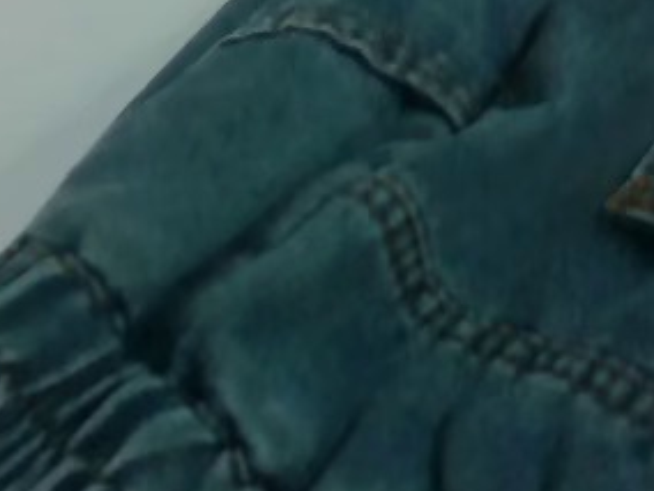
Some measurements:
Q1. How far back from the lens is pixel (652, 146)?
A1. Pixel (652, 146) sits about 0.271 meters away.

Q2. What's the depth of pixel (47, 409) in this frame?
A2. Roughly 0.217 meters.

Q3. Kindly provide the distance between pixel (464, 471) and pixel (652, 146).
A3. About 0.082 meters, straight-line.

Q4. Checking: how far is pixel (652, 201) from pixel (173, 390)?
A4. That's roughly 0.097 meters.

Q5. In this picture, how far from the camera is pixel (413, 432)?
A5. I'd estimate 0.230 meters.

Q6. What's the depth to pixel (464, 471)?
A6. Its depth is about 0.225 meters.

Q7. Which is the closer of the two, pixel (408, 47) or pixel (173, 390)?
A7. Pretty sure it's pixel (173, 390).

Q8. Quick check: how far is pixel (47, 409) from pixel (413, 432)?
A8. That's roughly 0.059 meters.

